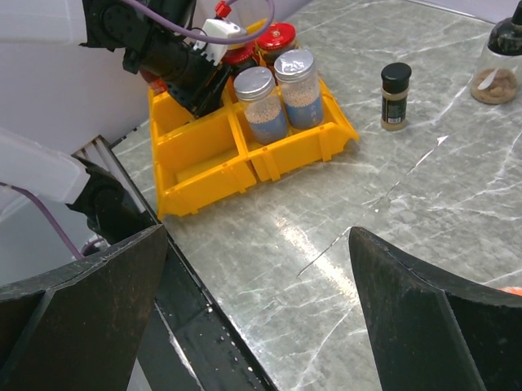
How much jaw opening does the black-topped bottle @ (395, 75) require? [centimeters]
The width of the black-topped bottle @ (395, 75) is 3.4 centimeters.
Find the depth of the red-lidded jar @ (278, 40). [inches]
The red-lidded jar @ (278, 40) lies at roughly 20.3 inches from the camera.
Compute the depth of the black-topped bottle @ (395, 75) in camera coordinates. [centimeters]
Seen from the camera, the black-topped bottle @ (395, 75) lies at a depth of 44.9 centimeters.
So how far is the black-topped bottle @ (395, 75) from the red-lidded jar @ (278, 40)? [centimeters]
In the real scene, the black-topped bottle @ (395, 75) and the red-lidded jar @ (278, 40) are separated by 19.4 centimeters, point to point.
